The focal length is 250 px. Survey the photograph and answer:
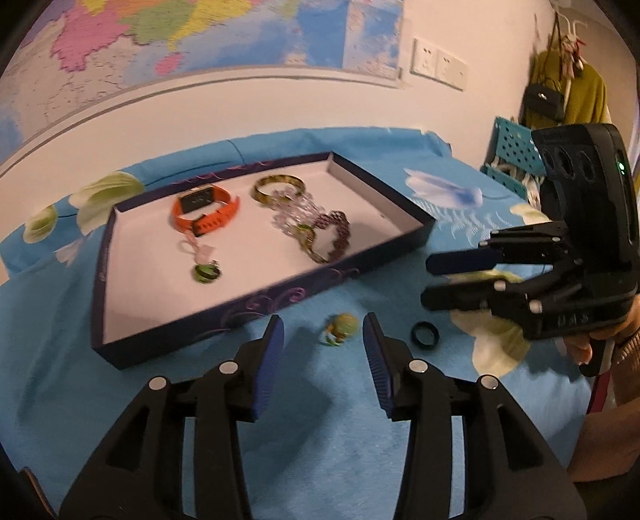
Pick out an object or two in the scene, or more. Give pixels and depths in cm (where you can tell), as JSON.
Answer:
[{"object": "orange watch", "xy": [205, 213]}, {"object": "blue flowered cloth", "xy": [328, 432], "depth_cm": 11.0}, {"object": "green-and-yellow bangle", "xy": [277, 188]}, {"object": "clear beaded bracelet", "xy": [298, 212]}, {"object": "black ring", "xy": [425, 333]}, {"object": "dark-walled tray", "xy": [280, 298], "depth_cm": 15.7}]

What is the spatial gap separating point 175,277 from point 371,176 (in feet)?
0.773

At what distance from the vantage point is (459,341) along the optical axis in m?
0.156

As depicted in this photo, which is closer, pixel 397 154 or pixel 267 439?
pixel 267 439

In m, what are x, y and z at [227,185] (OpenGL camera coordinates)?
(-0.112, 0.085, -0.268)

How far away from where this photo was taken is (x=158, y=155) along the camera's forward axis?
0.266 meters

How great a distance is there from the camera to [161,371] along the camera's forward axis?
0.120 metres

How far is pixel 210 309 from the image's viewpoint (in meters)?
0.128

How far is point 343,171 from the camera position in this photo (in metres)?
0.316

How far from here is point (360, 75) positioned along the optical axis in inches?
13.79

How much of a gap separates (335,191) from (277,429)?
263 millimetres

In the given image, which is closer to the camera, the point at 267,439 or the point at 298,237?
the point at 267,439

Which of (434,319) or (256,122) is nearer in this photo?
(434,319)

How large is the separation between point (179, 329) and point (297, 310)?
8.2 cm

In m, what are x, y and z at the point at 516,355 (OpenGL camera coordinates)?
(0.159, -0.080, -0.142)

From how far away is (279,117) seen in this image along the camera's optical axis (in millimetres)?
335

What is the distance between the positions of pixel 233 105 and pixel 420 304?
342 mm

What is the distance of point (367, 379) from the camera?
136 millimetres
